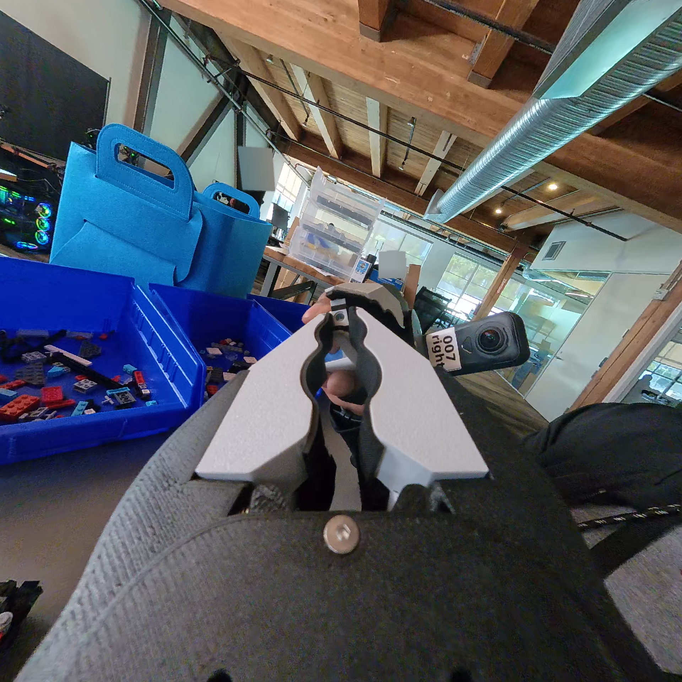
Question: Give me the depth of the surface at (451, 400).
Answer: As far as I can tell, the surface at (451, 400) is 8.2cm from the camera.

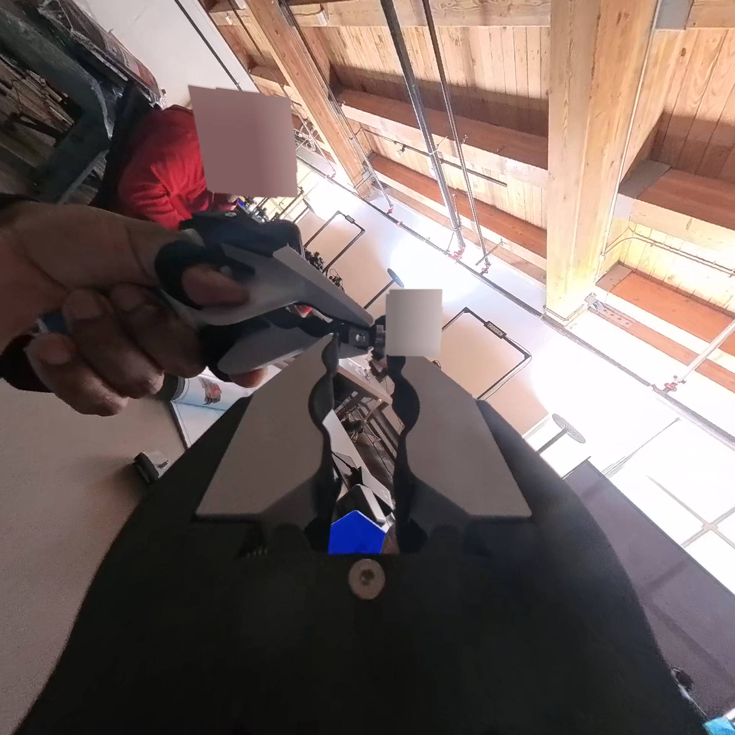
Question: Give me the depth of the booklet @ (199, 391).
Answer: As far as I can tell, the booklet @ (199, 391) is 43.5cm from the camera.

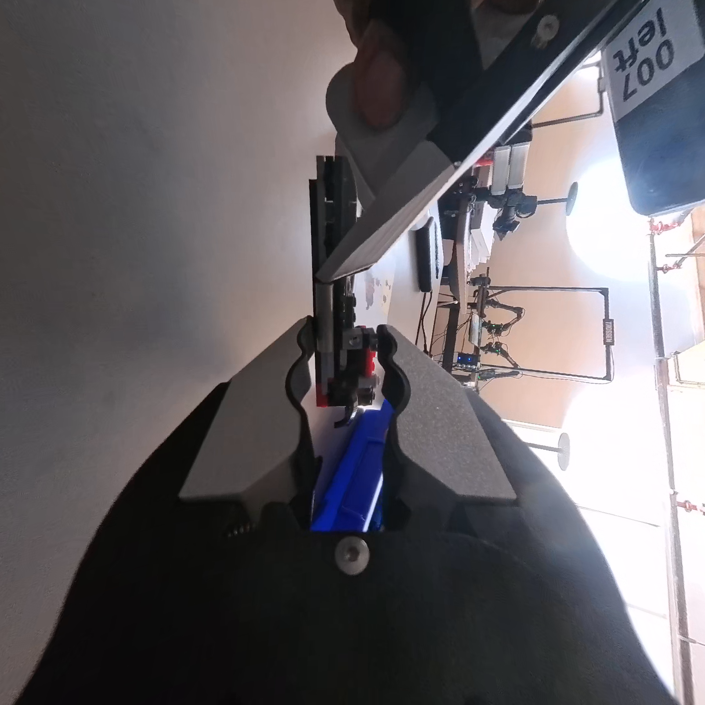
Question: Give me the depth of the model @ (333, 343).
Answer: As far as I can tell, the model @ (333, 343) is 14.4cm from the camera.

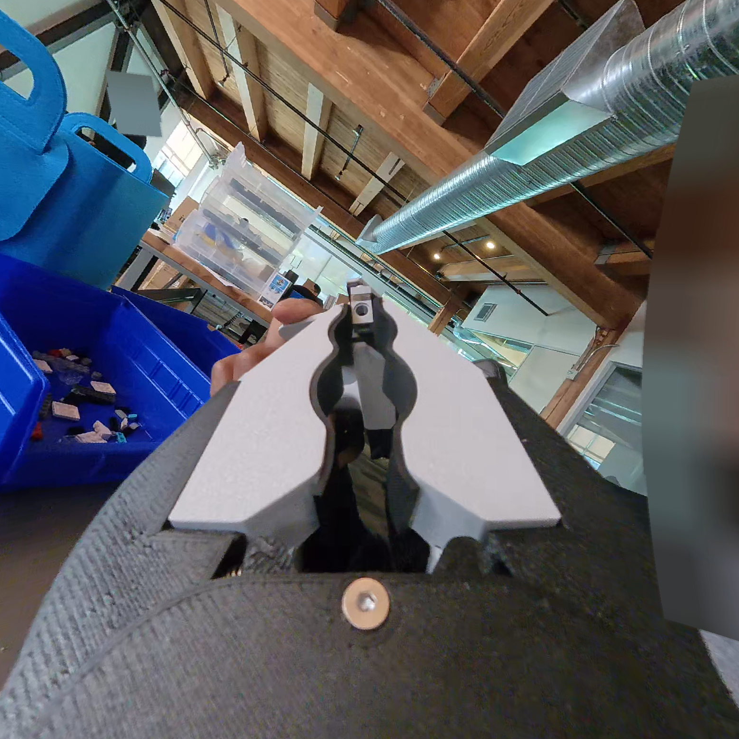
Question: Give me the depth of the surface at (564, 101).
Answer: As far as I can tell, the surface at (564, 101) is 155.9cm from the camera.

